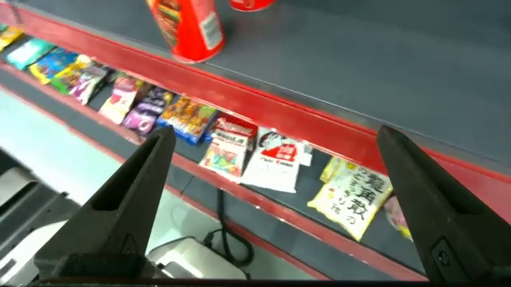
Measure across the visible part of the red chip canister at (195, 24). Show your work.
Physical size ≈ 6.0 cm
Edges: (163, 34), (219, 18)
Size in the image = √((219 - 163)² + (34 - 18)²) = 58 px
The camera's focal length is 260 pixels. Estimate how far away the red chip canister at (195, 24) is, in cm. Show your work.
Depth = focal length × physical size / size in the image = 260 × 6.0 / 58 = 26.9 cm
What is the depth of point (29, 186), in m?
0.377
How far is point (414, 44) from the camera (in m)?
0.276
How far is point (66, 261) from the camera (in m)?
0.061
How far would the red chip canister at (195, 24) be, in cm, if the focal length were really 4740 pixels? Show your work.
Depth = focal length × physical size / size in the image = 4740 × 6.0 / 58 = 490.3 cm
